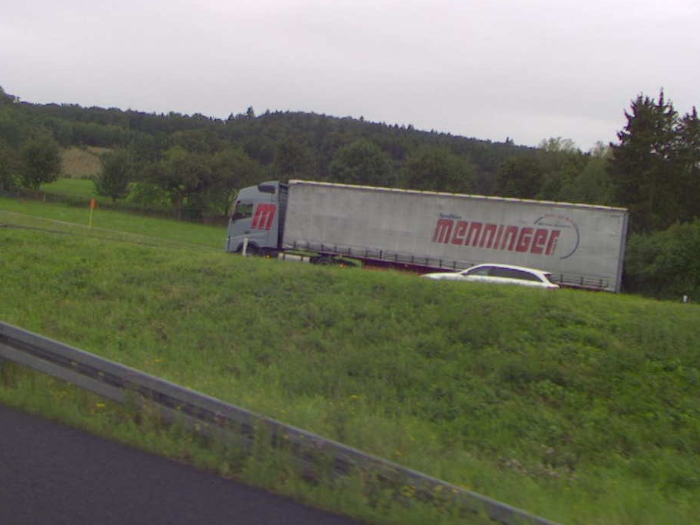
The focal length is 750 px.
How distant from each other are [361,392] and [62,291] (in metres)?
5.81

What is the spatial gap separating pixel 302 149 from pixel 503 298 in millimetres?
67961

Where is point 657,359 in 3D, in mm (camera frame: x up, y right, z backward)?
(-1098, 3608, -9243)

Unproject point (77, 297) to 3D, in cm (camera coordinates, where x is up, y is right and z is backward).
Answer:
(-53, -429, -1153)

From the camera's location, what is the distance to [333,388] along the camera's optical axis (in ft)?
27.6

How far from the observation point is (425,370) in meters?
9.03

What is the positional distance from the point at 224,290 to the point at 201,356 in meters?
2.67

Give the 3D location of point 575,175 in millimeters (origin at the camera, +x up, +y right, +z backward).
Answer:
(8679, 22994, -79297)

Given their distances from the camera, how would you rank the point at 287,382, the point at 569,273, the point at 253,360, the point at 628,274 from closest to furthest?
the point at 287,382 → the point at 253,360 → the point at 569,273 → the point at 628,274

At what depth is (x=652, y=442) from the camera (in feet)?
25.1

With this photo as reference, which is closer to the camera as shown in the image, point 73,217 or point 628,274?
point 628,274

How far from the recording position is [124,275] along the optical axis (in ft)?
40.7

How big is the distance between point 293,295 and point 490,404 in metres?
4.22

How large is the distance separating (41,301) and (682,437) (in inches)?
345

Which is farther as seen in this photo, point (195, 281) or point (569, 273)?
point (569, 273)

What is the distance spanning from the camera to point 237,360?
9190 mm

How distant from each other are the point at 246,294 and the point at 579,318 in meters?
4.85

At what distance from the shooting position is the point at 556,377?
29.1ft

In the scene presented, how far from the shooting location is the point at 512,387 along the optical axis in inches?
342

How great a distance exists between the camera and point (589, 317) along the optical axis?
10.7m

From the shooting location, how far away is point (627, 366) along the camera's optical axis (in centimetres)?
902

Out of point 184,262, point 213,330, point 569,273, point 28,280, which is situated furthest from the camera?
point 569,273

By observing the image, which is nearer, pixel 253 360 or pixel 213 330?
pixel 253 360
